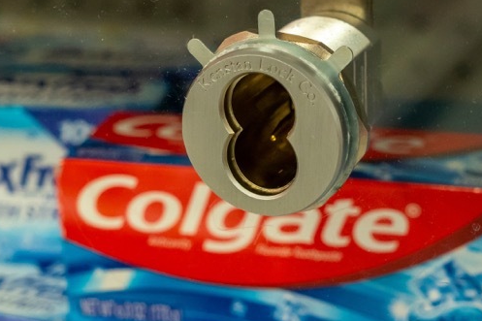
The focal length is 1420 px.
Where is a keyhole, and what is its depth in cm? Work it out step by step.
Pixel: (260, 134)
Edges: (253, 73), (268, 194)
Apparent size = √((268 − 253)² + (194 − 73)²) = 122 px
True size ≈ 2.6 cm
Depth = focal length × true size / apparent size = 1420 × 2.6 / 122 = 30.3 cm
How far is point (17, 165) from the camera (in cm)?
42.6
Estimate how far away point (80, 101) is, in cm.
42.0
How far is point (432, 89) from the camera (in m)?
0.365
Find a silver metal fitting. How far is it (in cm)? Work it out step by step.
Pixel: (280, 113)
Edges: (219, 195), (345, 20)
Apparent size = √((345 − 219)² + (195 − 20)²) = 216 px
True size ≈ 4.5 cm
Depth = focal length × true size / apparent size = 1420 × 4.5 / 216 = 29.6 cm
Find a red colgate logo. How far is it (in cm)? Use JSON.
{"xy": [269, 242], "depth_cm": 37.8}
